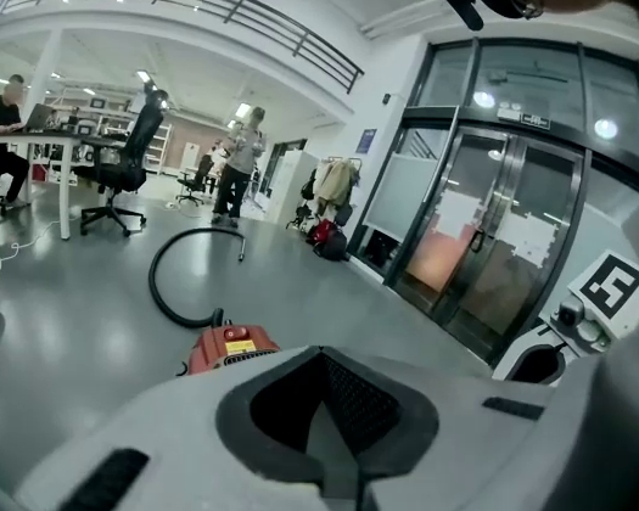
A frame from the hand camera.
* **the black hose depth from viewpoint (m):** 0.89
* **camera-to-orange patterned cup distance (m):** orange patterned cup not found
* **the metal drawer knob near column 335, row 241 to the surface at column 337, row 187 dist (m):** no metal drawer knob visible
